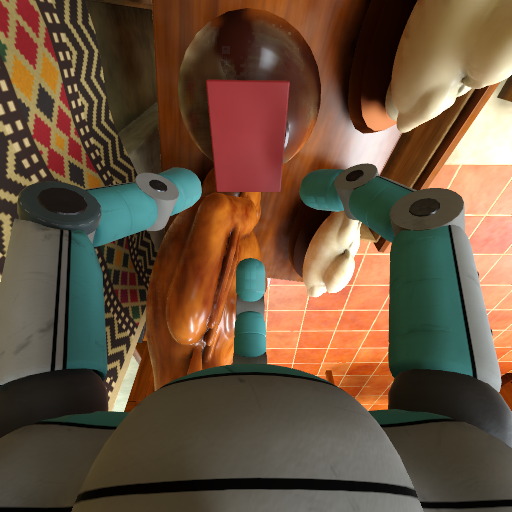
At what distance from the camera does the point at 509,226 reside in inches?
61.84

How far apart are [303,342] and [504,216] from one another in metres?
1.722

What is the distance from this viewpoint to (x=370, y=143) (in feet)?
1.341

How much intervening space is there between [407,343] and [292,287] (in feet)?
6.164

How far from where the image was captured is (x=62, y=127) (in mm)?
265

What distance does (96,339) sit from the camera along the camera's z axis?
0.065m

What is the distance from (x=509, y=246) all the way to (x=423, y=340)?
2280 millimetres

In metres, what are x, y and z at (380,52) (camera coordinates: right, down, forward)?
(0.141, -0.231, 0.294)

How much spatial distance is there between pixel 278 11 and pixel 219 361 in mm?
403

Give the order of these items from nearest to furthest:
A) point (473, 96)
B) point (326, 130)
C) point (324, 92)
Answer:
point (324, 92) < point (326, 130) < point (473, 96)

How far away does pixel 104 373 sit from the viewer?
65 mm

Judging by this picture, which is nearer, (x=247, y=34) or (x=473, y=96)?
(x=247, y=34)

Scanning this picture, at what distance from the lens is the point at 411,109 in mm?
262

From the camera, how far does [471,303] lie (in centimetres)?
6.4

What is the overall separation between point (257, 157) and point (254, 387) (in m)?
0.152

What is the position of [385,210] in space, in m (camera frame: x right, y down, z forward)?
(0.050, -0.017, 0.099)

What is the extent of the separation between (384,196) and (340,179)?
2.9 centimetres

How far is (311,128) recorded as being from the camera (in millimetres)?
211

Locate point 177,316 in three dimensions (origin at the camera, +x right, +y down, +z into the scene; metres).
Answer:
(-0.068, 0.052, 0.224)

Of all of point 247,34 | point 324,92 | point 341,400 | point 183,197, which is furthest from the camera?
point 324,92

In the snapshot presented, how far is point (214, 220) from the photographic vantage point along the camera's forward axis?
0.274m

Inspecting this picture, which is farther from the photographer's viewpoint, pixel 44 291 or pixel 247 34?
pixel 247 34

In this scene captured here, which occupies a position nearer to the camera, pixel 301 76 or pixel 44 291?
pixel 44 291
